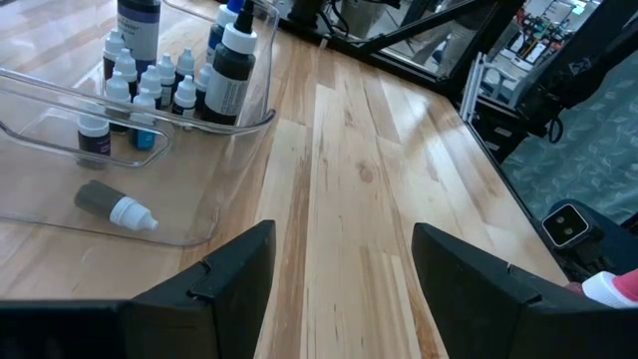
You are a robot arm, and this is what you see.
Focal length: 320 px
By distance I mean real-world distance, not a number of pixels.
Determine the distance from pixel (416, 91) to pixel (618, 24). About 489 mm, straight-line.
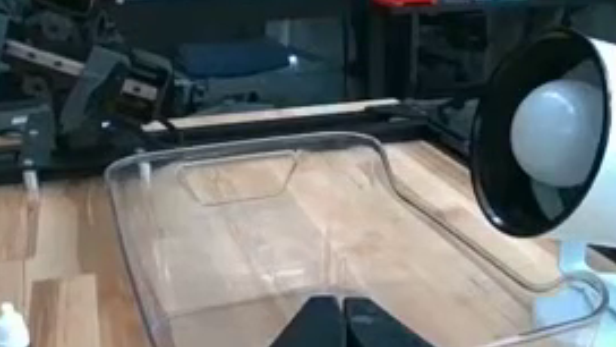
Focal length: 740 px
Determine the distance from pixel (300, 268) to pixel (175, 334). About 117 mm, straight-line.
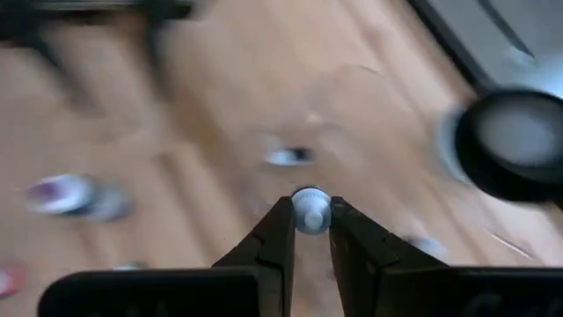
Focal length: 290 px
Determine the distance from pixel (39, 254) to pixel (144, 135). About 158 mm, straight-line.
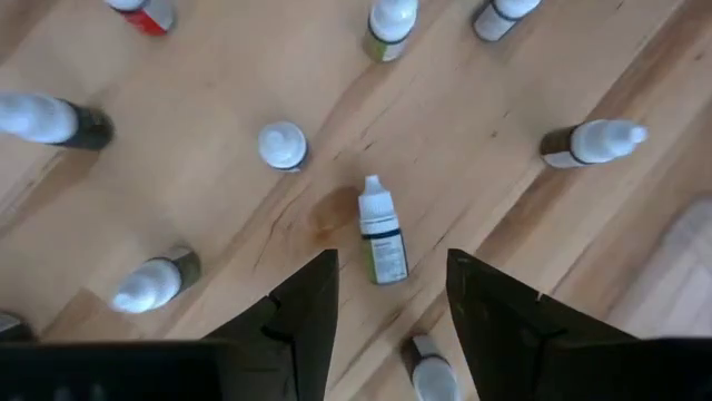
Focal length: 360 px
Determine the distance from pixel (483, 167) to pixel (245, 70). About 123 mm, straight-line.
